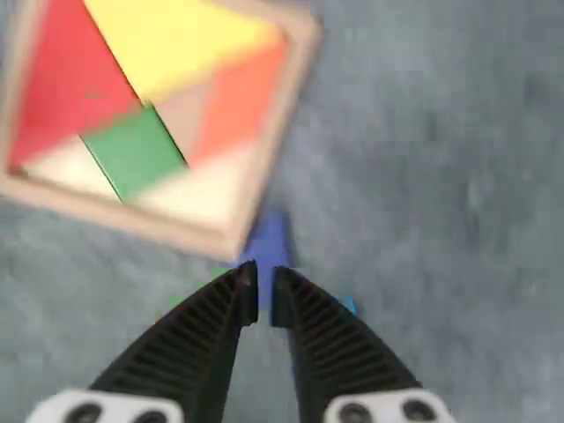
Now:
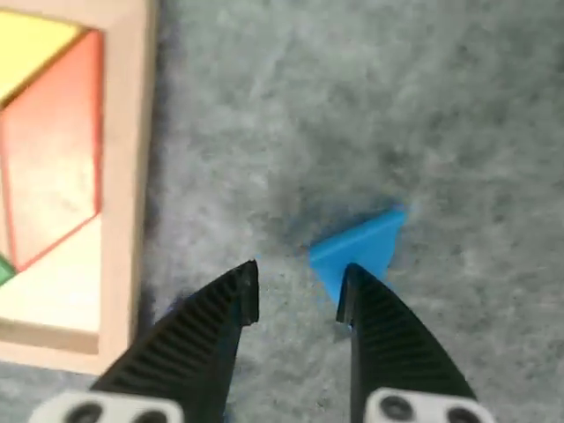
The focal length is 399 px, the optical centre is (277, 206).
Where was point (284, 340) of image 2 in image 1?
[344, 248]
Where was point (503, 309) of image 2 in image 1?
[489, 234]
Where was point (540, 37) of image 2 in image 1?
[515, 61]
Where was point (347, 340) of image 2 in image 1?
[387, 251]
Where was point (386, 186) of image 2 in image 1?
[426, 139]
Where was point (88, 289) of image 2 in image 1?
[224, 190]
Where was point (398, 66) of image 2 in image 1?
[440, 67]
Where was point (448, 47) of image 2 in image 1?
[467, 60]
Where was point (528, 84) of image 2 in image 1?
[508, 87]
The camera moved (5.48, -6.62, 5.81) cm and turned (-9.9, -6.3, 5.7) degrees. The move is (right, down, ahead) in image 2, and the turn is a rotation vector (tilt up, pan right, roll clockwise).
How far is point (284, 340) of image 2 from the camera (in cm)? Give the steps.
Match in image 1: (344, 248)
Lens distortion: small
Without the rotation = (344, 248) rotated by (9.9, 6.3, -5.7) degrees = (391, 170)
Parallax in y = 170 - 340 = -170 px
Pixels from centre = 170 - 206 = -36 px
Depth = (focal length × move down - pixels from centre × move ahead) / parallax = (399 × (-6.62) - (-36) × 5.81) / (-170) = (-2641.38 - (-209.16)) / (-170) = -2432.22 / (-170) = 14.3 cm
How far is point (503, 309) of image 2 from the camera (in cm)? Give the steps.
Match in image 1: (489, 234)
Lens distortion: small
Without the rotation = (489, 234) rotated by (9.9, 6.3, -5.7) degrees = (549, 139)
Parallax in y = 139 - 309 = -170 px
Pixels from centre = 139 - 206 = -67 px
Depth = (focal length × move down - pixels from centre × move ahead) / parallax = (399 × (-6.62) - (-67) × 5.81) / (-170) = (-2641.38 - (-389.27)) / (-170) = -2252.11 / (-170) = 13.2 cm
